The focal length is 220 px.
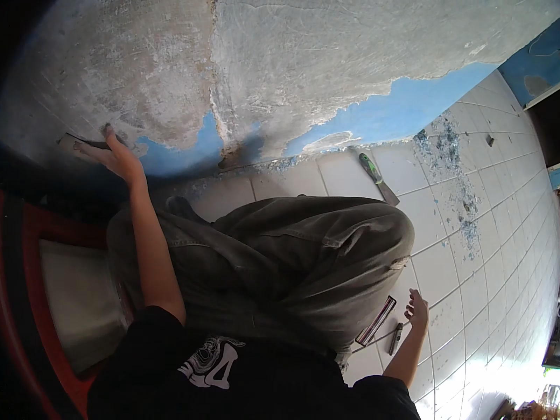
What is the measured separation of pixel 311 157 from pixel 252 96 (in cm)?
34.0

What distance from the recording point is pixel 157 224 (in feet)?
1.055

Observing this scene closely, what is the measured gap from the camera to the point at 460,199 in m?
0.651

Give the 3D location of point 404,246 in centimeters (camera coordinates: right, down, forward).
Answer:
(21.3, 6.3, 32.5)

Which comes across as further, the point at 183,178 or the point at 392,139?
the point at 392,139

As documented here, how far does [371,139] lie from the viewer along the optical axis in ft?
2.107

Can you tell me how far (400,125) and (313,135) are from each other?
0.309 meters

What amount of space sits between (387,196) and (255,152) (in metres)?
0.422

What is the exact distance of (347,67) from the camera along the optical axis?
303 millimetres

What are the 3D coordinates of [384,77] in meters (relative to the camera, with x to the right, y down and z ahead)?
(0.201, -0.272, 0.338)

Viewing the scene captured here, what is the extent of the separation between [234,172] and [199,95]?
0.324 m

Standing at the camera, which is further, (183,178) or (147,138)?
(183,178)

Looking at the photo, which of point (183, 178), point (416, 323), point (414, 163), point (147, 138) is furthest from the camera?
point (414, 163)

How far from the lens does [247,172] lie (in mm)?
613

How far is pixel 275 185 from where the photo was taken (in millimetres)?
611

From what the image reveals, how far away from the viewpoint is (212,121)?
373mm

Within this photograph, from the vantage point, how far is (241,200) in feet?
1.917

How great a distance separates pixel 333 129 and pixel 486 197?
849 mm

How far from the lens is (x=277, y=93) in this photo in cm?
34.7

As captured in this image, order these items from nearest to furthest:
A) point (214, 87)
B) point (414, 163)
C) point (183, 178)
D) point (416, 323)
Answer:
point (214, 87) < point (416, 323) < point (183, 178) < point (414, 163)

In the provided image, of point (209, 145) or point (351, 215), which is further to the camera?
point (209, 145)

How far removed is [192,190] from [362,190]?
0.504 meters

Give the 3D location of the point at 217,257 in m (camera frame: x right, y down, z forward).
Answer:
(-0.123, 0.091, 0.399)
